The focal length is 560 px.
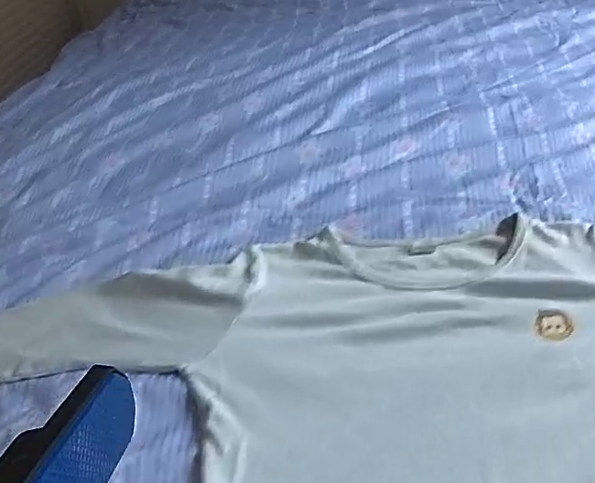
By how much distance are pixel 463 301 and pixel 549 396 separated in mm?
104

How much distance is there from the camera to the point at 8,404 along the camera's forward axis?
15.71 inches

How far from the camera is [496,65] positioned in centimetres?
73.7

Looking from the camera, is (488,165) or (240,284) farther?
(488,165)

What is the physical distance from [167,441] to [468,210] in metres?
0.324

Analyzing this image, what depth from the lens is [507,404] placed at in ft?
1.136

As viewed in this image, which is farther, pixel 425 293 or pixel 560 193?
pixel 560 193

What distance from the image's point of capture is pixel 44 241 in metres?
0.554

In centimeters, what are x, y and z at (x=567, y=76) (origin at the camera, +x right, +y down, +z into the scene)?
(37.0, -22.7, 68.4)

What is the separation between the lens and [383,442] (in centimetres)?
34.5

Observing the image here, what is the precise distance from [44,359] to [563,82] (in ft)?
2.261

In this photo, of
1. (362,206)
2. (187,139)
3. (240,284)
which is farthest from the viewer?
(187,139)

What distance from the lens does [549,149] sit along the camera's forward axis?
542 millimetres

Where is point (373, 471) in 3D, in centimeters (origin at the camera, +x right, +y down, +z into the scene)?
(4.4, 14.6, 33.0)

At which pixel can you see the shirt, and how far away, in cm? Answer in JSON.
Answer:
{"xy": [418, 440], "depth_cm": 34.0}

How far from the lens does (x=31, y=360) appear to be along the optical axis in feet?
1.413

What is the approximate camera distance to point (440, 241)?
1.532ft

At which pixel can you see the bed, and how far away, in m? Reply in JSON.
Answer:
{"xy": [464, 65], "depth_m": 0.743}

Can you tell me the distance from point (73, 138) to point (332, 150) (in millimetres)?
388
